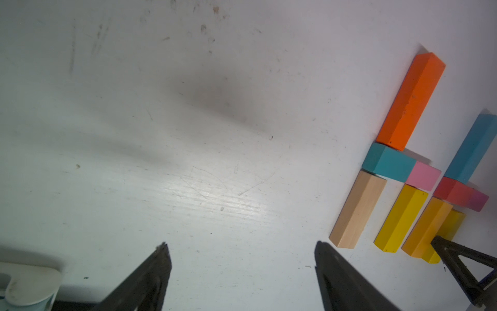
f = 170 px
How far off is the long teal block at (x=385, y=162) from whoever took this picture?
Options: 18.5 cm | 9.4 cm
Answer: 18.5 cm
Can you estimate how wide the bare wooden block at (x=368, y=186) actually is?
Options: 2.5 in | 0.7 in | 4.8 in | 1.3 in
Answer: 1.3 in
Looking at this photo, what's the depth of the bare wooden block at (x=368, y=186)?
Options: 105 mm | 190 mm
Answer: 190 mm
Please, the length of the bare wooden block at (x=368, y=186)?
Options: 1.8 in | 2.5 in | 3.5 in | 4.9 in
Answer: 3.5 in
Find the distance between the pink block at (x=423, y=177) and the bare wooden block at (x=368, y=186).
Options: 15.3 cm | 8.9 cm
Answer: 8.9 cm
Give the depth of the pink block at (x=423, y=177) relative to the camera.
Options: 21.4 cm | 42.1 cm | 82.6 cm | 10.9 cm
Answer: 21.4 cm
